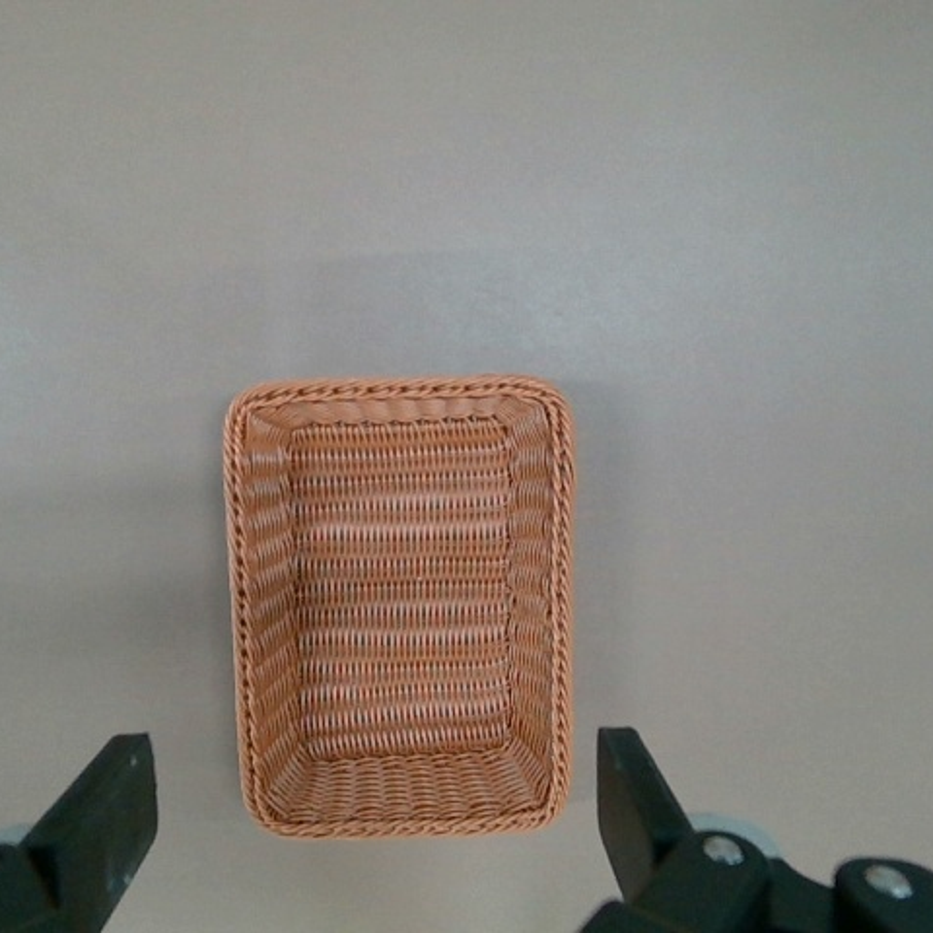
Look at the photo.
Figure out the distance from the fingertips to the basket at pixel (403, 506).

16.4 in

